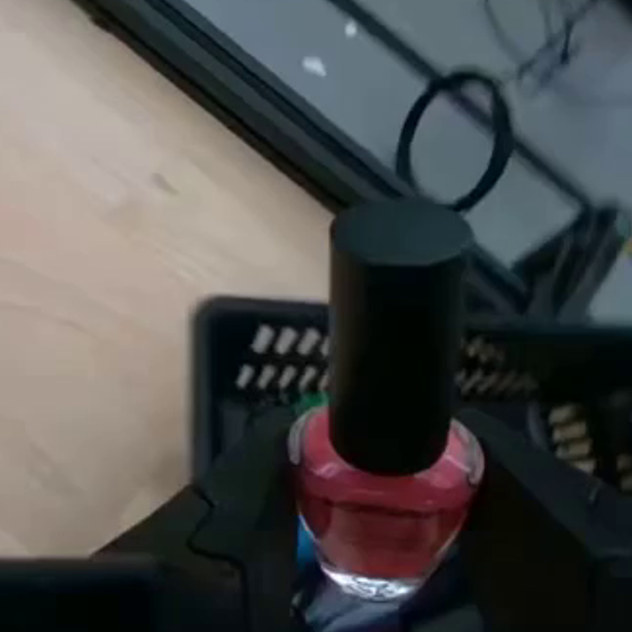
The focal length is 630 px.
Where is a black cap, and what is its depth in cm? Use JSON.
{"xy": [403, 242], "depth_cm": 7.0}
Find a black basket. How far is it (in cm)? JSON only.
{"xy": [566, 380], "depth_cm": 22.7}
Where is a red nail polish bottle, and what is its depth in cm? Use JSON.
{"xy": [386, 456], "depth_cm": 8.0}
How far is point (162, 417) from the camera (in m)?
0.203
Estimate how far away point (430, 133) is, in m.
1.443
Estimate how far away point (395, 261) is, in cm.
6.6
